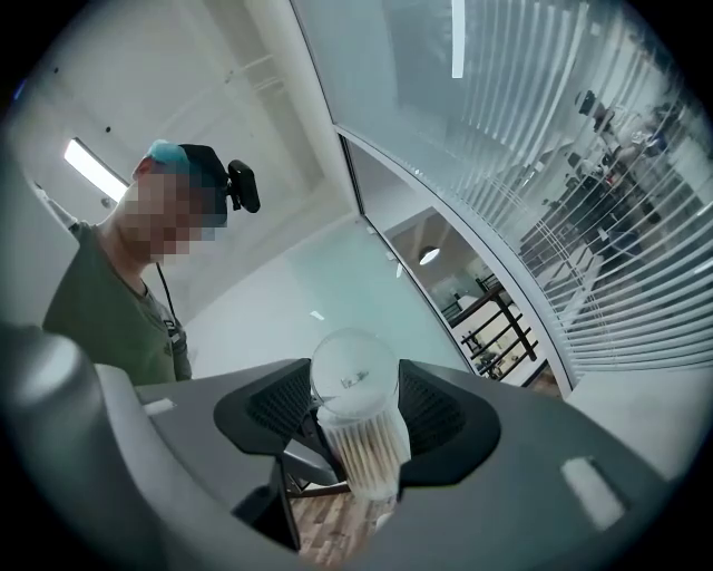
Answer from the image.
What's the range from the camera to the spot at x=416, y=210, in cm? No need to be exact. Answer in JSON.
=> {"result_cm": 186}
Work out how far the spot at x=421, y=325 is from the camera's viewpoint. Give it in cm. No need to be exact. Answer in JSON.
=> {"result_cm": 127}
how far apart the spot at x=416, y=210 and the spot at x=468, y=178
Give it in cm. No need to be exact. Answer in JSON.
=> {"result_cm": 164}
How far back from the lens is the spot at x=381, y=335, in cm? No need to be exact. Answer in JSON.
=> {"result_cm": 128}
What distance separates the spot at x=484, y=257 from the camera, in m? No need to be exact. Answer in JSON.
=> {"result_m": 0.45}
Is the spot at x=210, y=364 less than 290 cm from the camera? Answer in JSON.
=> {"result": true}
